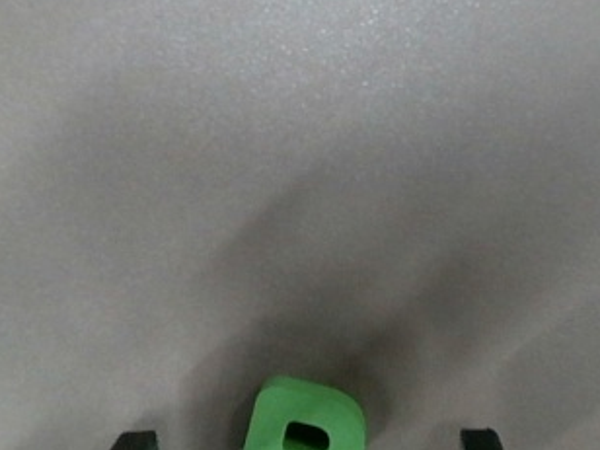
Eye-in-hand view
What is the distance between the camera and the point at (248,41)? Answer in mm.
177
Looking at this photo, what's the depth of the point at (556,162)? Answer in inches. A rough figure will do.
7
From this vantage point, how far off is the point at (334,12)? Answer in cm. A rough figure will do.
17
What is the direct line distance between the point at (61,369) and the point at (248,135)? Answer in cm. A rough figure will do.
8
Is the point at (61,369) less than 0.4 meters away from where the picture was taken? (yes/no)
Yes
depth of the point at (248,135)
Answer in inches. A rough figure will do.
7
